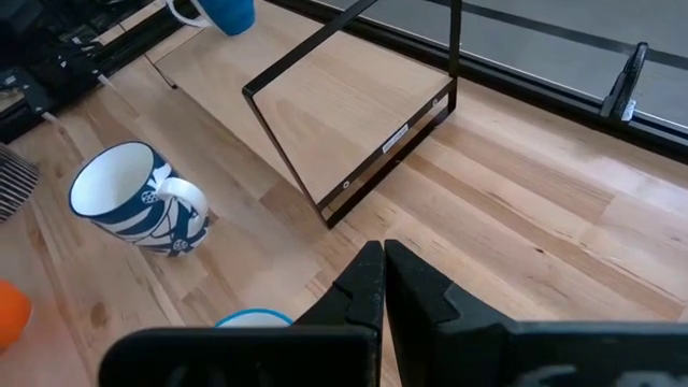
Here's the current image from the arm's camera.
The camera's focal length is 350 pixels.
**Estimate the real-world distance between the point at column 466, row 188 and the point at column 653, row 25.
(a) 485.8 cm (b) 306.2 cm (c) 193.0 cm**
(c) 193.0 cm

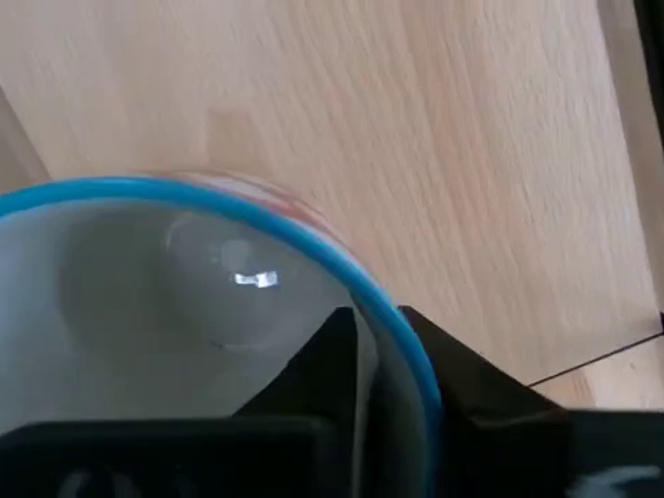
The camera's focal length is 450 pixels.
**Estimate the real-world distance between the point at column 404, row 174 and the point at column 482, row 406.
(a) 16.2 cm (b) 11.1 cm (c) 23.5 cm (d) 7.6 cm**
(b) 11.1 cm

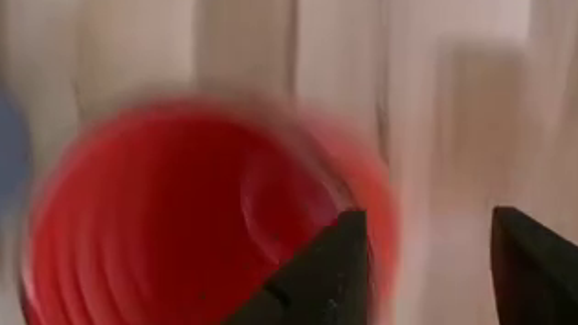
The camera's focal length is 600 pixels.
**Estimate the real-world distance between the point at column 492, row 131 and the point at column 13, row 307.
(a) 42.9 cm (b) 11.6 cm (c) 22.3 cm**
(c) 22.3 cm

